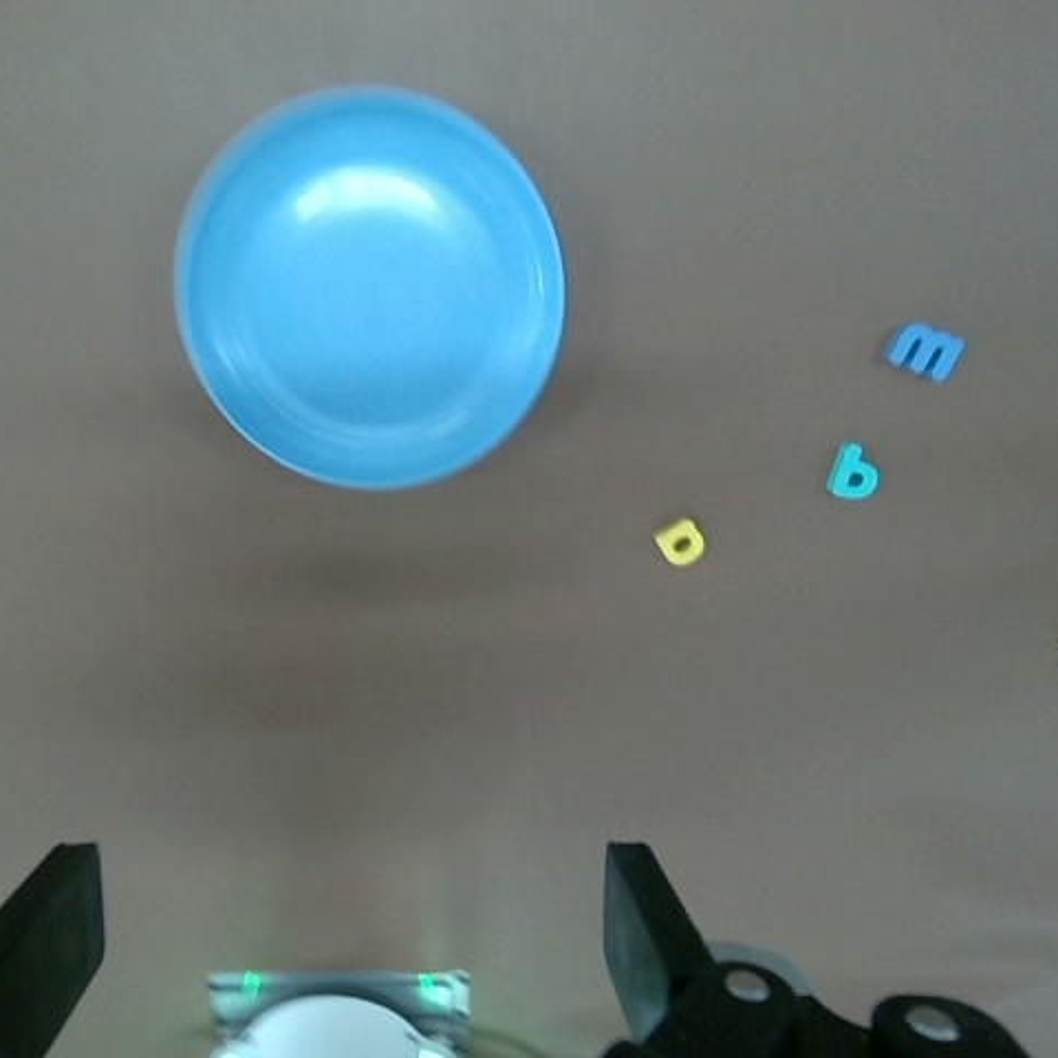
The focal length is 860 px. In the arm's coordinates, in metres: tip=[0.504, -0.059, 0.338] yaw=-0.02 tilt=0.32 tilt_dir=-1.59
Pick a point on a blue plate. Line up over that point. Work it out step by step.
Blue plate: pixel (369, 287)
Going straight down, the gripper lands at: (388, 408)
Error right in the image: about -0.009 m
Error up in the image: about 0.065 m
Image right, in the arm's axes = (cos(yaw), sin(yaw)) = (cos(-0.02), sin(-0.02)) = (1.000, -0.020)
Image up, in the arm's axes = (-sin(yaw), cos(yaw)) = (0.020, 1.000)
Move = error right * image right + error up * image up = -0.009 * (1.000, -0.020) + 0.065 * (0.020, 1.000) = (-0.008, 0.065) m
New position = tip + move = (0.504, -0.059) + (-0.008, 0.065) = (0.496, 0.006) m
Length of the move = sqrt((-0.008)^2 + 0.065^2) = 0.065 m
Lined up before moving (within 0.02 m)? 0.065 >= 0.02, so no
